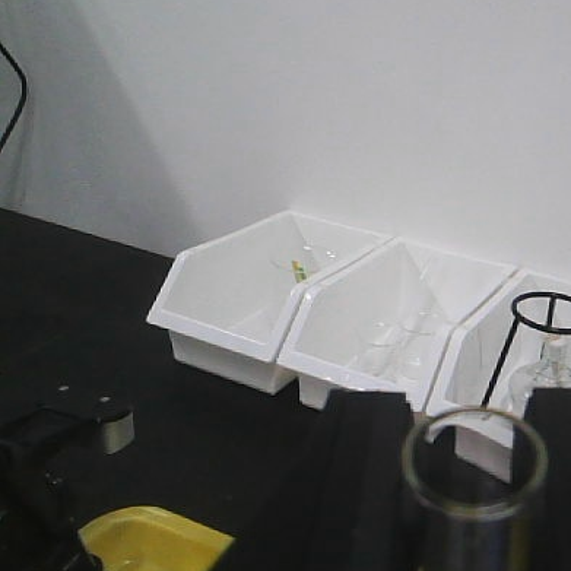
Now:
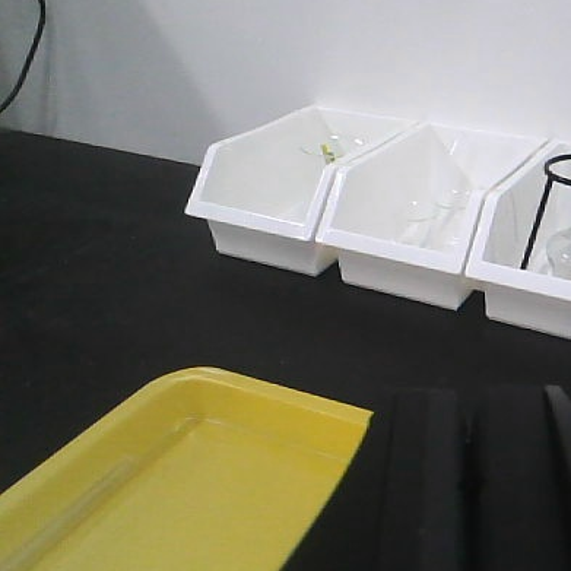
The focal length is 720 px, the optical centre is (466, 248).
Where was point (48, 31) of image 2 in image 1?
[28, 110]
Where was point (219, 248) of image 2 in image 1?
[177, 357]
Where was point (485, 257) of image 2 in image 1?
[447, 396]
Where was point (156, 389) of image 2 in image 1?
[97, 529]
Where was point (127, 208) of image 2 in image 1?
[87, 301]
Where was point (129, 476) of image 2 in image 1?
out of view
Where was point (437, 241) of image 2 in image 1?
[400, 361]
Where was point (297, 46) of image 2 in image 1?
[277, 153]
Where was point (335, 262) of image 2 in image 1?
[294, 380]
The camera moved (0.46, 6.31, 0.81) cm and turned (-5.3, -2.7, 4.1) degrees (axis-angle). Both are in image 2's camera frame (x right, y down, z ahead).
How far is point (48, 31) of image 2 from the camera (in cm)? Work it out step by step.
Same point in image 1: (28, 110)
Lens distortion: small
With the camera's turn undone = (28, 110) rotated by (5.3, 2.7, -4.1) degrees = (54, 75)
Shift in y = 75 − 31 = 44 px
Pixels from centre = 75 − 248 = -173 px
Depth = (focal length × move down − pixels from centre × move ahead) ÷ shift = (720 × 6.31 − (-173) × 0.81) ÷ 44 = (4543.2 − (-140.13)) ÷ 44 = 4683.33 ÷ 44 = 106.4 cm
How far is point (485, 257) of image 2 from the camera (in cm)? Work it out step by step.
Same point in image 1: (447, 396)
Lens distortion: small
With the camera's turn undone = (447, 396) rotated by (5.3, 2.7, -4.1) degrees = (489, 328)
Shift in y = 328 − 257 = 71 px
Pixels from centre = 328 − 248 = 80 px
Depth = (focal length × move down − pixels from centre × move ahead) ÷ shift = (720 × 6.31 − 80 × 0.81) ÷ 71 = (4543.2 − 64.8) ÷ 71 = 4478.4 ÷ 71 = 63.1 cm
